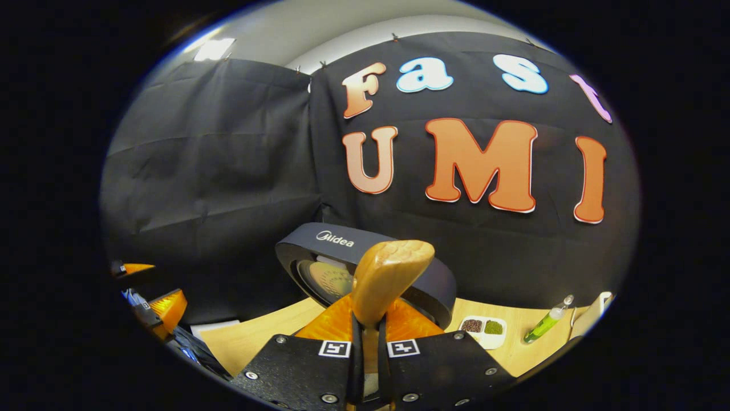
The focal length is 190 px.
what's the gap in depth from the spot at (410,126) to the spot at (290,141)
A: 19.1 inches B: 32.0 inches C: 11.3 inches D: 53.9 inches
C
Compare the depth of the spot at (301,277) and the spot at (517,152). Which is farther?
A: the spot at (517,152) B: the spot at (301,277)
A
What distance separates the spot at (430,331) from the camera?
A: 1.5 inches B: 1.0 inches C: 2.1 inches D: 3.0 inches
D
